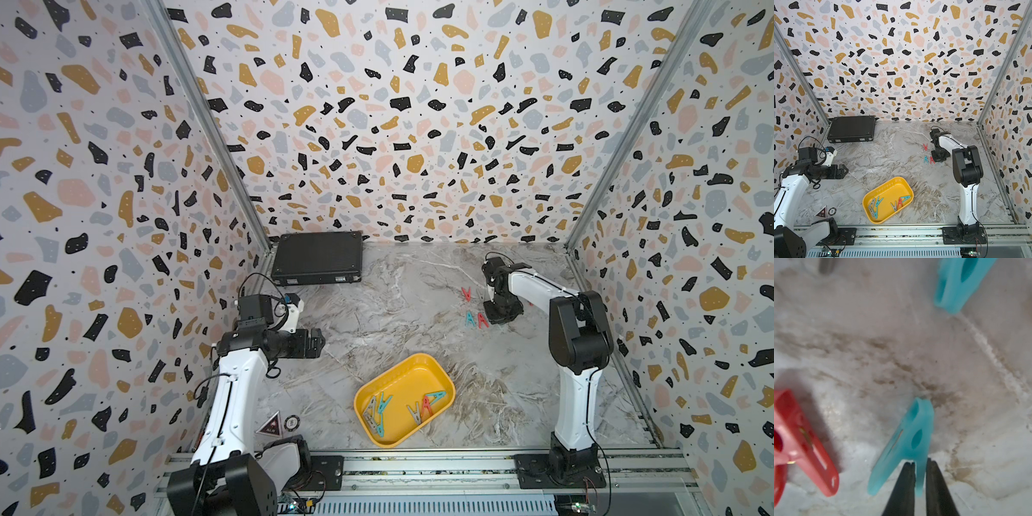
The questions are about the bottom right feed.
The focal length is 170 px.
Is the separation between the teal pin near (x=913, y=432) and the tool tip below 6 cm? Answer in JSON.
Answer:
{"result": true}
